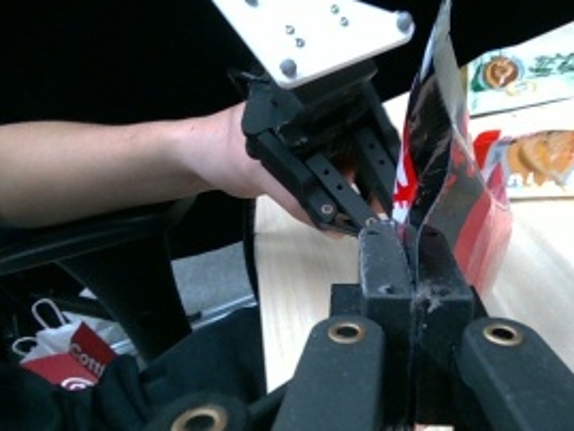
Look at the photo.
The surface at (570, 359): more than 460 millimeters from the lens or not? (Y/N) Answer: N
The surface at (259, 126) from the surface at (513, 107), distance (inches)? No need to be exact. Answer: 12 inches
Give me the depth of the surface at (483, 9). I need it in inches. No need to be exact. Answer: 35 inches
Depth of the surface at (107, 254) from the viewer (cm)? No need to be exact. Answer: 46 centimeters
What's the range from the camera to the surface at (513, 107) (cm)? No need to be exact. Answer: 41 centimeters
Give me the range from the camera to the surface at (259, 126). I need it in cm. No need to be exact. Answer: 24 centimeters
